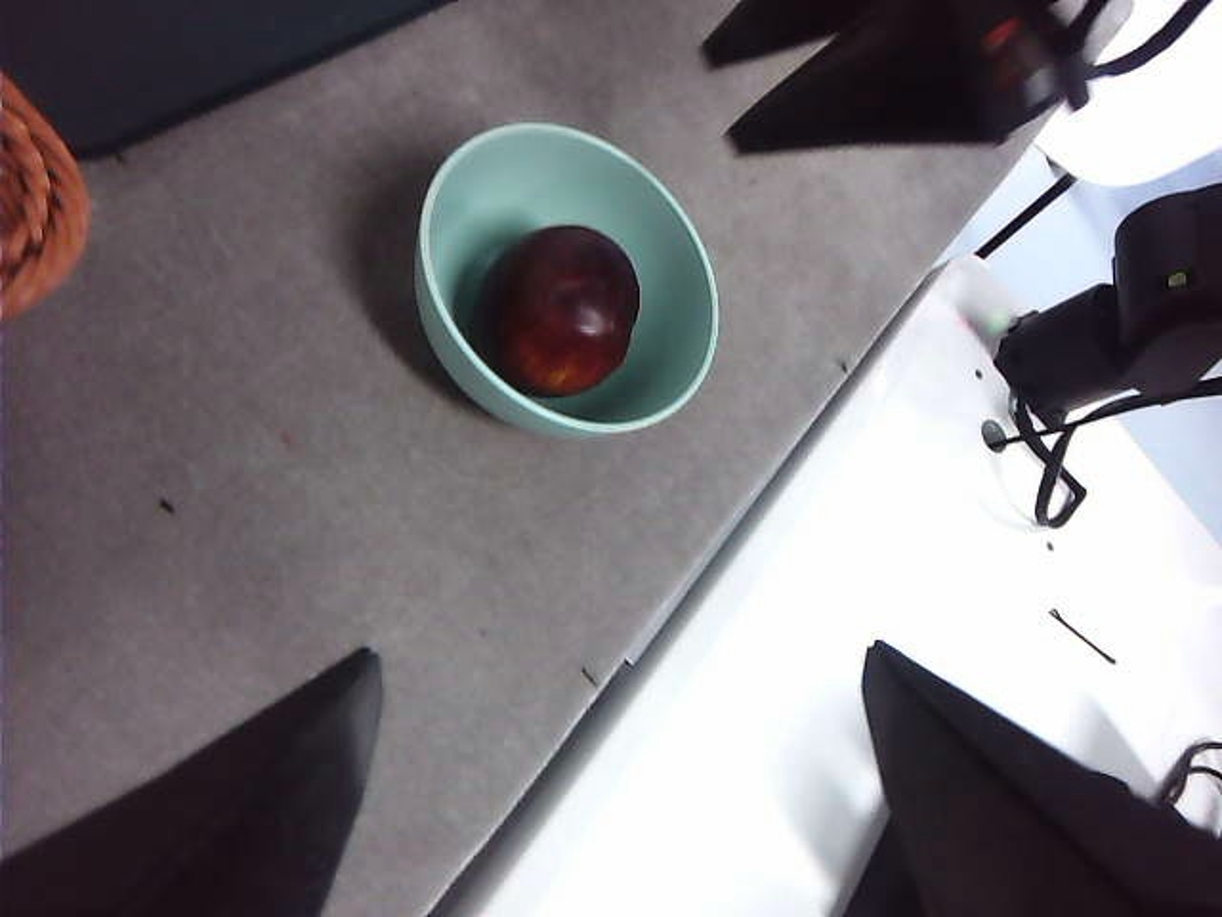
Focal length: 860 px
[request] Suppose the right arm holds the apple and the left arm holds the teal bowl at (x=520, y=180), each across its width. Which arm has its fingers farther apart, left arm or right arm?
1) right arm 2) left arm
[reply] 2
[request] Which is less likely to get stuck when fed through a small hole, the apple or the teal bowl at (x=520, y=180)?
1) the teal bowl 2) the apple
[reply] 2
